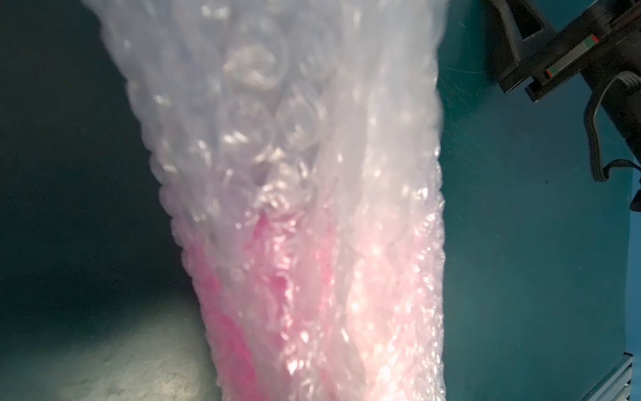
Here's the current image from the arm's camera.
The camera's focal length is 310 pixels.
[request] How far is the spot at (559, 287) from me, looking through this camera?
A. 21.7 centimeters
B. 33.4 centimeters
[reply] B.
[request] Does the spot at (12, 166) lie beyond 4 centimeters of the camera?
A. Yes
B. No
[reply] A.
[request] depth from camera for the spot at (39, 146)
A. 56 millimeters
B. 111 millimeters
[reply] B.
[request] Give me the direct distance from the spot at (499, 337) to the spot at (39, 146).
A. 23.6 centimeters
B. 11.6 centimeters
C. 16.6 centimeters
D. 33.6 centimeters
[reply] D.
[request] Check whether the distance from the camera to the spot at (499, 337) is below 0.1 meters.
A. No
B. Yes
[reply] A.
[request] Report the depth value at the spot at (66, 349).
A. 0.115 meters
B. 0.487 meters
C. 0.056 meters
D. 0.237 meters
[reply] A.
